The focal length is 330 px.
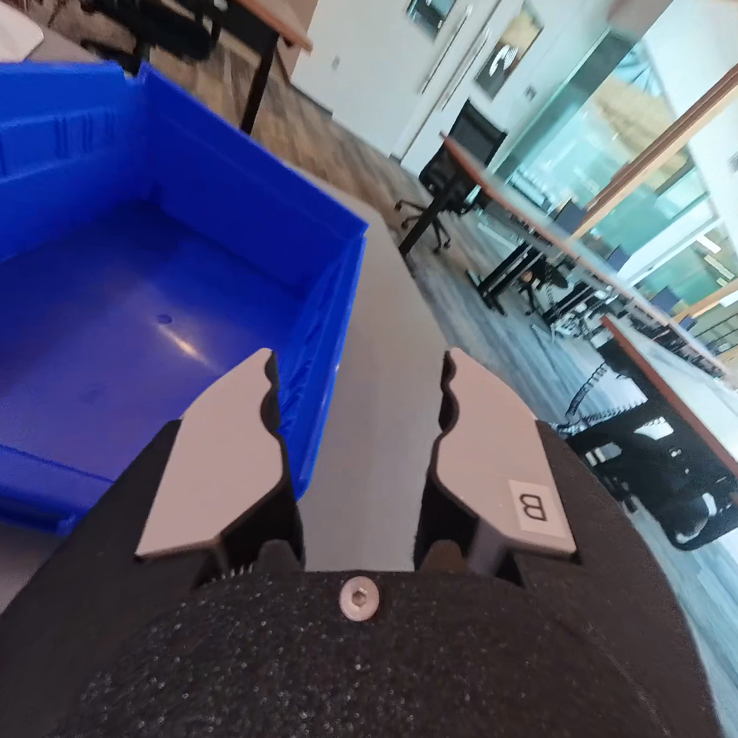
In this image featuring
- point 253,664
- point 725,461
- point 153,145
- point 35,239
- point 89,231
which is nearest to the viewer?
point 253,664

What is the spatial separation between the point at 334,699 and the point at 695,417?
4.768 feet

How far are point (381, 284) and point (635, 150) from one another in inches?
234.77

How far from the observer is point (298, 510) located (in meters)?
0.219

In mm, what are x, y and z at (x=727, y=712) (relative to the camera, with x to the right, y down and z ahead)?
(1611, 1547, 1482)

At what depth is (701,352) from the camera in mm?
4575

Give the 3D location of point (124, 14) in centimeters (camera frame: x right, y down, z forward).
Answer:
(-95.9, -138.4, 128.3)

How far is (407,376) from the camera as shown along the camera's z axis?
38.9 centimetres

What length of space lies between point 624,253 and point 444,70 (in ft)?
10.094

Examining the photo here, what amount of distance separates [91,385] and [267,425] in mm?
169

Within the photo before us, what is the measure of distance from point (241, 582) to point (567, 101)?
240.56 inches

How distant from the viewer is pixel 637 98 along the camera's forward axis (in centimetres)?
419.1

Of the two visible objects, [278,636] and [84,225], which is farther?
[84,225]

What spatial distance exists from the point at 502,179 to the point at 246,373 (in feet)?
19.835

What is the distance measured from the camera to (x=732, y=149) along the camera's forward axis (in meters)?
4.385

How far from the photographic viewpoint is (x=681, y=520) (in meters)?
1.371

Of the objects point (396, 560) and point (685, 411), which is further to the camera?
point (685, 411)

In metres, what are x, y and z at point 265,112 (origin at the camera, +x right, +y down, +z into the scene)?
(-0.889, -2.193, 2.820)

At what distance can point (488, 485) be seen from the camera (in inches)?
2.86

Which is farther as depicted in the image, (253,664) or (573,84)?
(573,84)

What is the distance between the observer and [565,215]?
3.314m

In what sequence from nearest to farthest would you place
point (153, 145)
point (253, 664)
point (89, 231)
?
point (253, 664) → point (89, 231) → point (153, 145)

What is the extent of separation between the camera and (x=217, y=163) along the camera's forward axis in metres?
0.300
